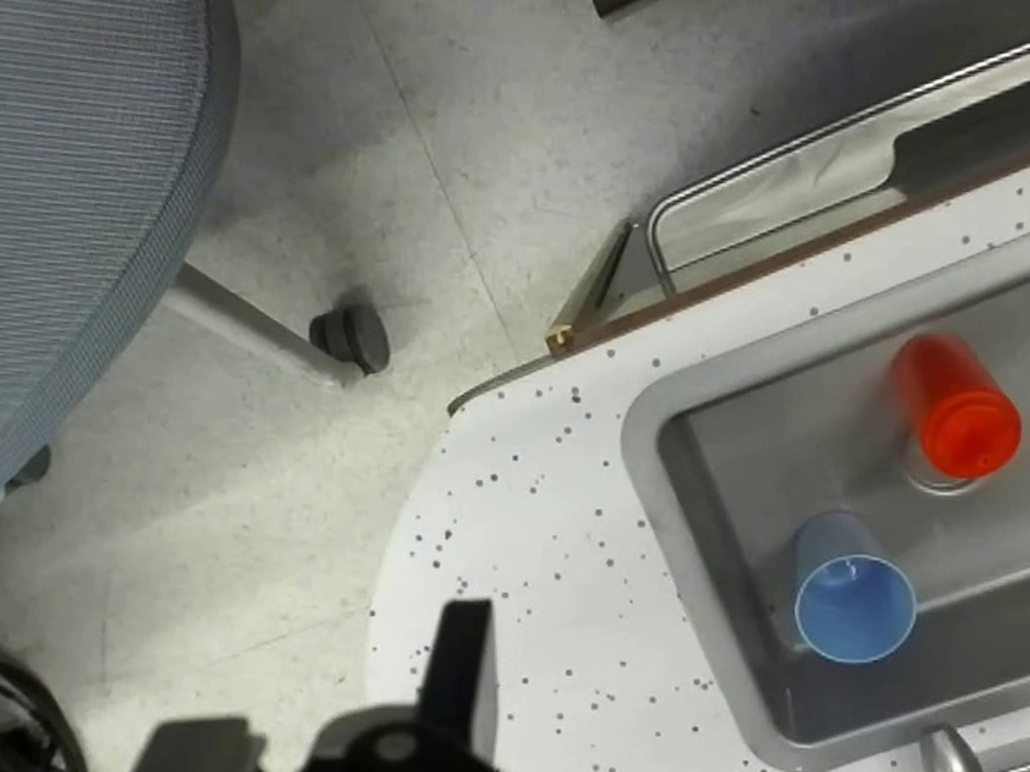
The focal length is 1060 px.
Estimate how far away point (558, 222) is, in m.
0.940
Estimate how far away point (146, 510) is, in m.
1.086
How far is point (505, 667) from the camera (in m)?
0.462
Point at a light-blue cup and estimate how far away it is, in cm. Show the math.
Position in the image: (851, 608)
Edge pixels: (797, 587), (912, 587)
Apparent size = 912 - 797 = 115 px
True size ~ 5.0 cm
Depth = focal length * true size / apparent size = 1060 * 5.0 / 115 = 46.1 cm
